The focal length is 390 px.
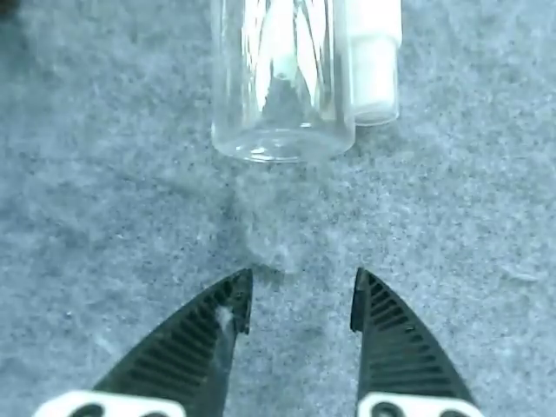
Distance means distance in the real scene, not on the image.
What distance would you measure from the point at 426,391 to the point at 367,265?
0.199ft

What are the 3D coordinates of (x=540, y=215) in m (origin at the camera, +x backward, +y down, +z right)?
(-0.150, 0.003, 0.097)

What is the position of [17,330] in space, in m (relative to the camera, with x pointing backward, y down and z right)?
(-0.117, 0.036, -0.081)

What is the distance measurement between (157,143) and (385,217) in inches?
3.22

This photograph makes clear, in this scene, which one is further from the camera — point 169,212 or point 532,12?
point 532,12

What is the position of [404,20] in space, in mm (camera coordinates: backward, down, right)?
(-147, -71, 43)

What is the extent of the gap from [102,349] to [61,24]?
10.4cm

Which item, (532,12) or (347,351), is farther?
(532,12)

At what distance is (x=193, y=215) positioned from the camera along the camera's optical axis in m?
0.128

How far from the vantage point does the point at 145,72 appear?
12.9 centimetres

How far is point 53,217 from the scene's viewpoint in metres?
0.121

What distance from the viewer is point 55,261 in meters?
0.120

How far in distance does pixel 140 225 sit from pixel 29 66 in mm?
61

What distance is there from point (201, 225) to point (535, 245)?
0.124 metres

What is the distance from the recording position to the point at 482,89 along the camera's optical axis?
0.150 meters

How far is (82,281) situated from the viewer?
12.1 centimetres

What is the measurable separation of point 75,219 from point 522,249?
0.157m

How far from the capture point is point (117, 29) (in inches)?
5.07

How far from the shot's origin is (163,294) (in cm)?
12.5

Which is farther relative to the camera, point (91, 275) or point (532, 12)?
point (532, 12)

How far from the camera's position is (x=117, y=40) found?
0.421 feet
